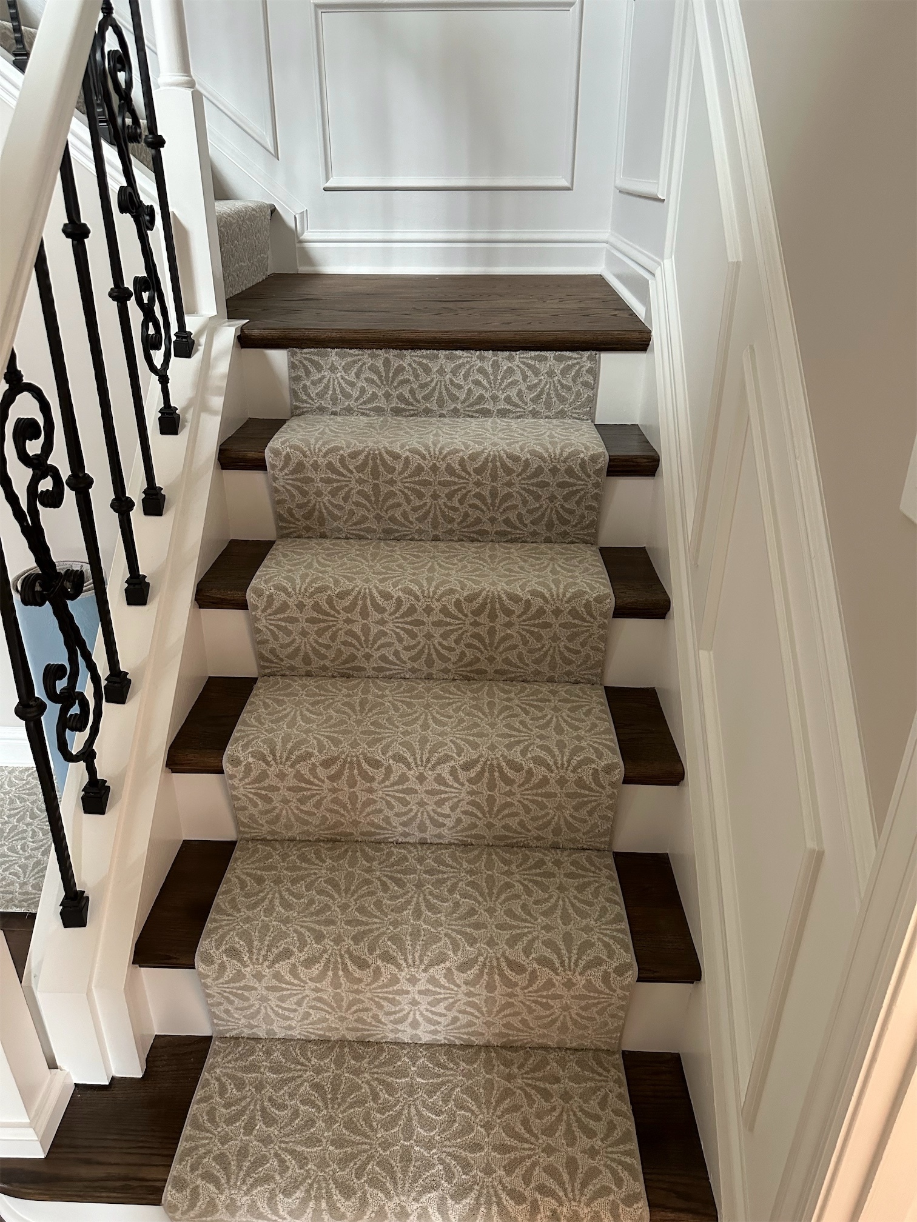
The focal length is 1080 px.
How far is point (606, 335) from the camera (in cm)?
228.5
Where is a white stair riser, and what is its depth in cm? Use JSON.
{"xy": [194, 1017], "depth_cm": 181.4}
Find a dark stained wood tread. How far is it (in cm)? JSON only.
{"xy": [251, 557], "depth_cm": 217.0}
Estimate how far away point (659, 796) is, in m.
1.893
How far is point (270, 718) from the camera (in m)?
1.962
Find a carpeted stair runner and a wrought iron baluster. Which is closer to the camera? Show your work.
Carpeted stair runner: pixel (426, 761), depth ≈ 187.4 cm
Wrought iron baluster: pixel (80, 480), depth ≈ 169.7 cm
Comparison: 169.7 < 187.4
Answer: wrought iron baluster
